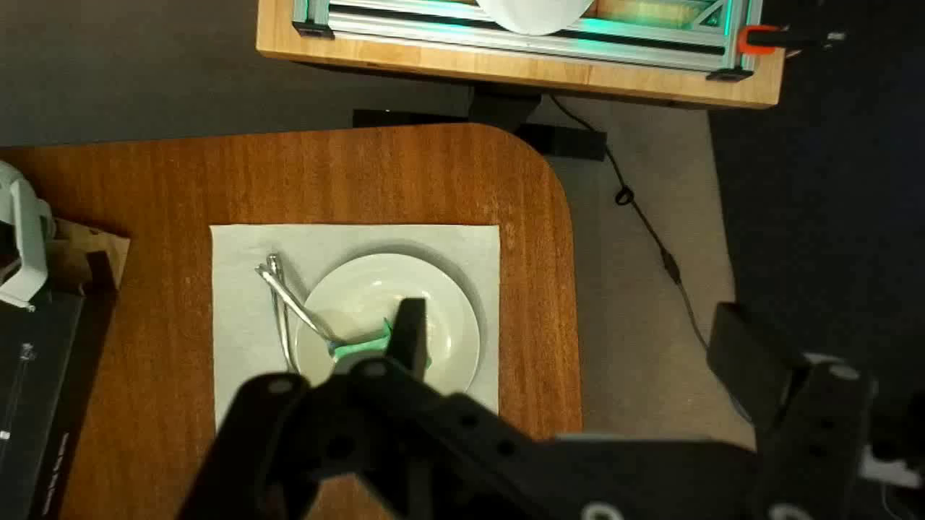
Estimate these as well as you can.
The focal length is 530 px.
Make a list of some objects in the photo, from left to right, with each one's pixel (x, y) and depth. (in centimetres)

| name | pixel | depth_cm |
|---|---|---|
| white plastic device | [29, 217] | 60.8 |
| cardboard box | [50, 355] | 58.4 |
| white paper sheet | [246, 345] | 65.4 |
| silver fork | [278, 287] | 63.8 |
| white plate | [353, 300] | 64.5 |
| aluminum frame | [708, 44] | 61.5 |
| orange black clamp | [751, 40] | 59.9 |

